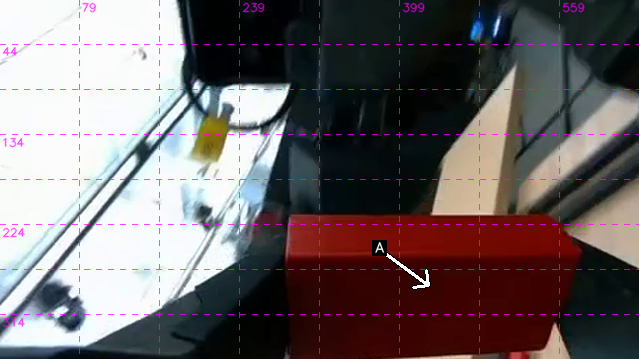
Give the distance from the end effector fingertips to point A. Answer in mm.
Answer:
Something like 22 mm.
